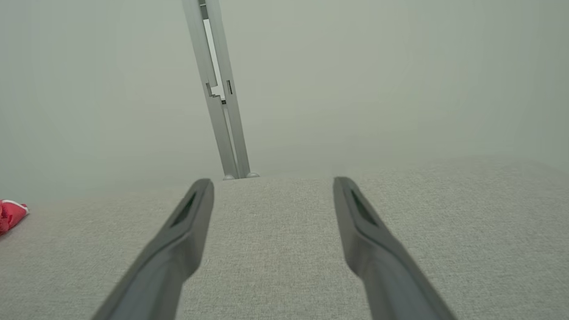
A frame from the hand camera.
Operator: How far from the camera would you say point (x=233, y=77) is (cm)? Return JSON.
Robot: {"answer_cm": 74.8}
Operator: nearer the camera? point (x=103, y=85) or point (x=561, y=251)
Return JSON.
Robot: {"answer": "point (x=561, y=251)"}
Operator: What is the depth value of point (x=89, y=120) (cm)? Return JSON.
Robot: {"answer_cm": 80.1}
